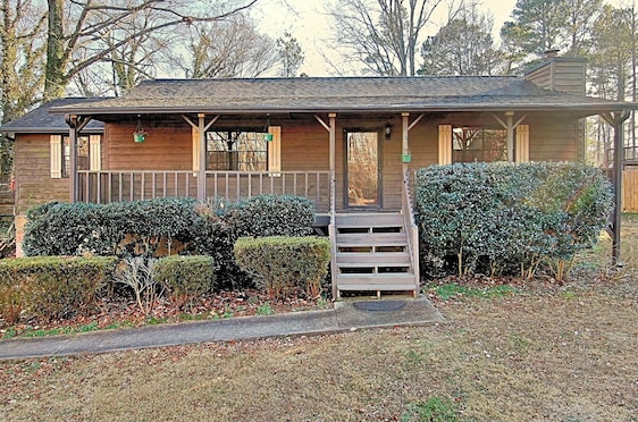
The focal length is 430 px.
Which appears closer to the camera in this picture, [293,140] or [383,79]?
[293,140]

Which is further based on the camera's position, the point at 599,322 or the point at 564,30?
the point at 564,30

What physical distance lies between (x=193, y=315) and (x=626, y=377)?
478cm

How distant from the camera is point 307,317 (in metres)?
5.54

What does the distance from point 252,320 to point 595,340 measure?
3864mm

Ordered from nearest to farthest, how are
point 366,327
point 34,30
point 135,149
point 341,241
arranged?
1. point 366,327
2. point 341,241
3. point 135,149
4. point 34,30

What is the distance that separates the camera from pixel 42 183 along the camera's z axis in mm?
12502

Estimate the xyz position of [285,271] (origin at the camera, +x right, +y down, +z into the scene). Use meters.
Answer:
(-0.49, 0.88, 6.21)

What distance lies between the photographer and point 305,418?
3146 millimetres

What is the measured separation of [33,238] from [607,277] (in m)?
9.39

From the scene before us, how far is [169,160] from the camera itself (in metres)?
9.82

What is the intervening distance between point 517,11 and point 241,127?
71.5ft

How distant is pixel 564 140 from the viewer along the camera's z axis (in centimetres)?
1010

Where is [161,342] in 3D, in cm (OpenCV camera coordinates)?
(-180, 150, 483)

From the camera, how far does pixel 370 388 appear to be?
3.57 meters

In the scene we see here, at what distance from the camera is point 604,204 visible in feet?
23.0

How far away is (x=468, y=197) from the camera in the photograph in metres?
6.99

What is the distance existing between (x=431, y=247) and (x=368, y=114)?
329cm

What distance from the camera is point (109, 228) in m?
6.95

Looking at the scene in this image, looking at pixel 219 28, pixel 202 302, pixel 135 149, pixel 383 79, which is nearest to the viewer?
pixel 202 302

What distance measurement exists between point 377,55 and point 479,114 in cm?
1382

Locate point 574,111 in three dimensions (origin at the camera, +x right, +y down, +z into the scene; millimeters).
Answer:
(5097, -1977, 8843)

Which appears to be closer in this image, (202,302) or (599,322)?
(599,322)
